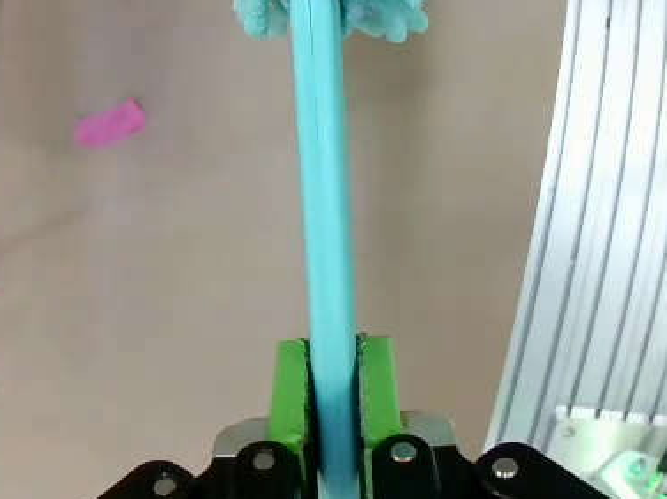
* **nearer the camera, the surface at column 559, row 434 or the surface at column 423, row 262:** The surface at column 423, row 262.
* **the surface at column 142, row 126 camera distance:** 41.8 cm.
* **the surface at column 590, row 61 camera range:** 52.9 cm.
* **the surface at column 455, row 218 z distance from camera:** 41.2 cm.
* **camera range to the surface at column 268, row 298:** 42.7 cm.
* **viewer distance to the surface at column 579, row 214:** 54.5 cm.
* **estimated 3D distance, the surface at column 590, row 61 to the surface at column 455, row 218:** 24.1 cm.
